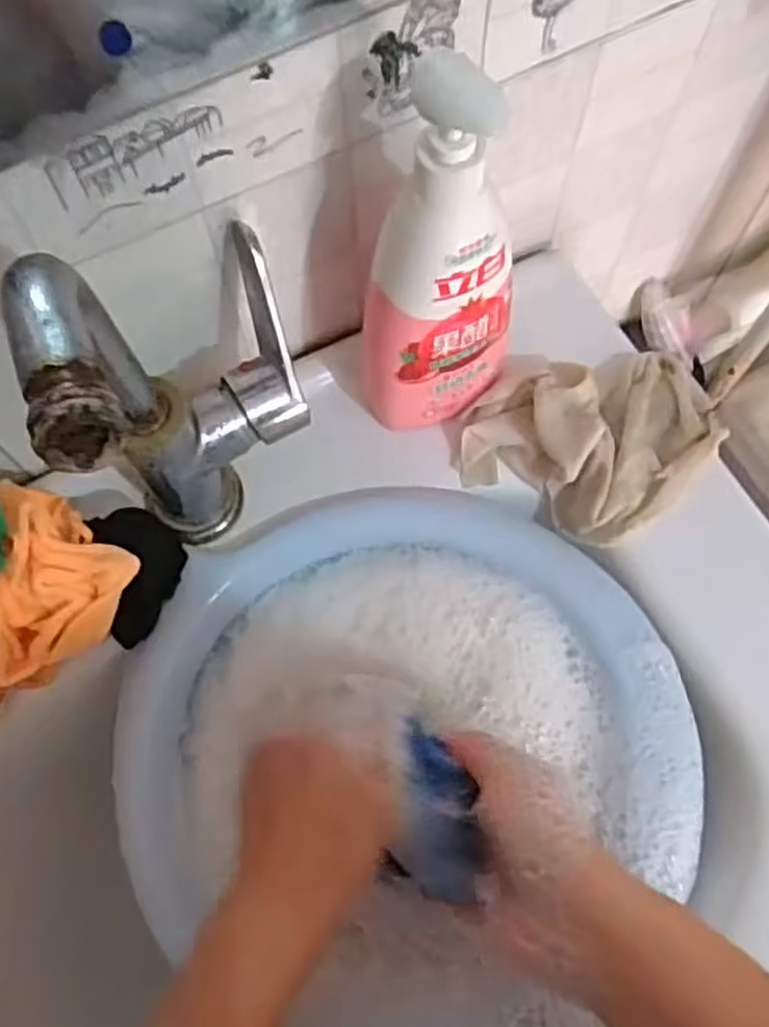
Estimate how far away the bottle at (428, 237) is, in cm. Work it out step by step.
Endpoints: (438, 49), (435, 423)
True size ≈ 18.5 cm
Size in pixels = √((438 - 435)² + (423 - 49)²) = 374 px
Focal length ≈ 810 px
Distance = focal length · true size / size in pixels = 810 · 18.5 / 374 = 40.1 cm
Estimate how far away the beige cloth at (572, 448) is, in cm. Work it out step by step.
Endpoints: (454, 438), (724, 438)
True size ≈ 16.1 cm
Size in pixels = 724 - 454 = 270 px
Distance = focal length · true size / size in pixels = 810 · 16.1 / 270 = 48.3 cm
